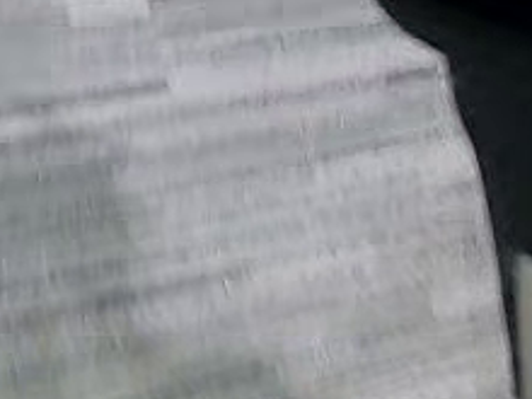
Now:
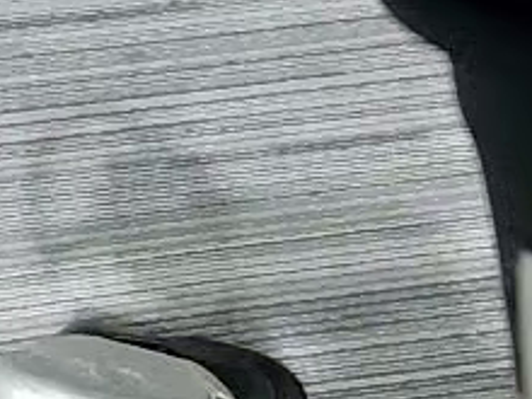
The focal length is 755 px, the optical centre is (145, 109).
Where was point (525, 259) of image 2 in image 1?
on the gripper
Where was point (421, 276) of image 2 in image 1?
out of view
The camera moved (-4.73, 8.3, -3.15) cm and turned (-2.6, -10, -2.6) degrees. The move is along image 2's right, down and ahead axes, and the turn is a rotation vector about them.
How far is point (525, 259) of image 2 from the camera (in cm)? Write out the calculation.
Same point in image 1: it moves with the camera, so can't triangulate
Depth by eye ≈ 7.6 cm
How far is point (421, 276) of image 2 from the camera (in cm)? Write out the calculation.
Same point in image 1: out of view, so can't triangulate
Depth by eye ≈ 53.0 cm
